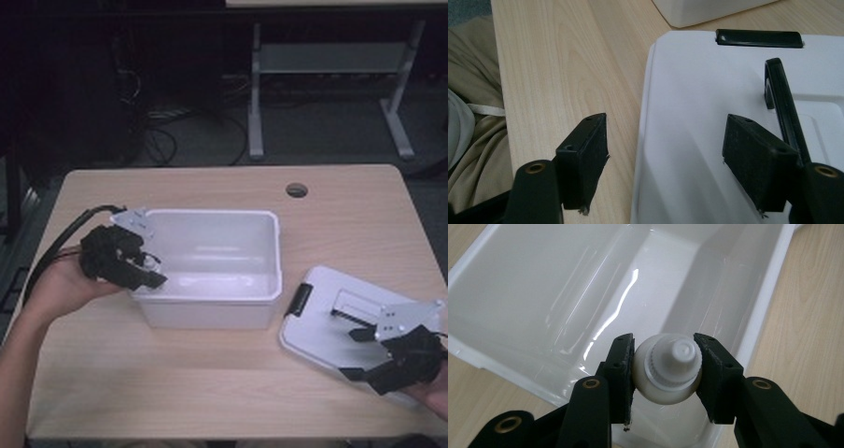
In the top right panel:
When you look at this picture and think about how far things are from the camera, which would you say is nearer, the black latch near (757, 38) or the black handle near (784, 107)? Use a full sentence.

Between the black handle near (784, 107) and the black latch near (757, 38), the nearer to the camera turns out to be the black handle.

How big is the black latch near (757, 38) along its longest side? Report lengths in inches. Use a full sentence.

The real-world length of the black latch near (757, 38) comes to approximately 3 in.

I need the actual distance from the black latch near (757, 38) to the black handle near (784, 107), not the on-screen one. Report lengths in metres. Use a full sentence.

The direct distance between the black latch near (757, 38) and the black handle near (784, 107) works out to 0.09 m.

